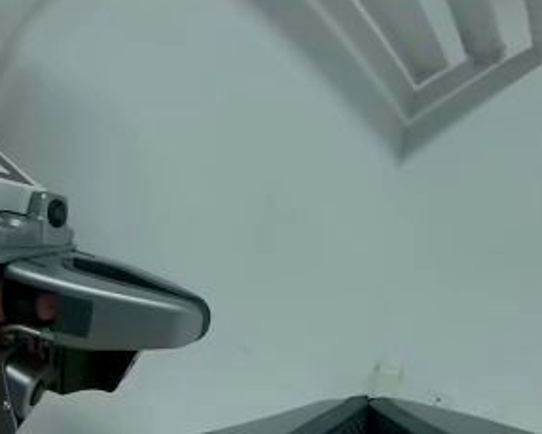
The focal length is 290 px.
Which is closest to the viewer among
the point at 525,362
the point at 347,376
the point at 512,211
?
the point at 525,362

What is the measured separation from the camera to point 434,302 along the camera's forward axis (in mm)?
622

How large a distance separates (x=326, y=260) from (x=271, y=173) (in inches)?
9.82

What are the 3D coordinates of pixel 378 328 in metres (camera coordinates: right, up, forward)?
(0.287, -0.315, 0.722)

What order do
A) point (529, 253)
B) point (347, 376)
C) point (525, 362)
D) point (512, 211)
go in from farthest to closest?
point (347, 376), point (512, 211), point (529, 253), point (525, 362)

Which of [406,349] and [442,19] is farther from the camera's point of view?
[442,19]

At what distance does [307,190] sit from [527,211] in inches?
21.65

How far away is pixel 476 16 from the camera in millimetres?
652

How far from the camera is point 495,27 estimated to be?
0.66 m

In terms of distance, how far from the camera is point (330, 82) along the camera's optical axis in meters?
0.70

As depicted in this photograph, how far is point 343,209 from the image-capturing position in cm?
72.8

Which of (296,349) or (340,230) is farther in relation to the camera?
(340,230)

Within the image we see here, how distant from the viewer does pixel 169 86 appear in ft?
1.56

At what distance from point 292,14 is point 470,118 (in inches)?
23.98

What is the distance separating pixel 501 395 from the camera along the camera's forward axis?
0.41 m

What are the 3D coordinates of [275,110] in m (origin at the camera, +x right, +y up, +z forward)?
(0.003, 0.222, 0.606)

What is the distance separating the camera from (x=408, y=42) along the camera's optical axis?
889 mm

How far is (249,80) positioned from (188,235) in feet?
1.04

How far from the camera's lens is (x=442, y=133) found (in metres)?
0.81

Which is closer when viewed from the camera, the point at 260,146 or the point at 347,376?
the point at 260,146

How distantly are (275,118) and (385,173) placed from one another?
42.4 cm

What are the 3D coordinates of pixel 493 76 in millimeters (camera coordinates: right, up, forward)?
(698, 508, 727)

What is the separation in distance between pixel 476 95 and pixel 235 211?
847 mm
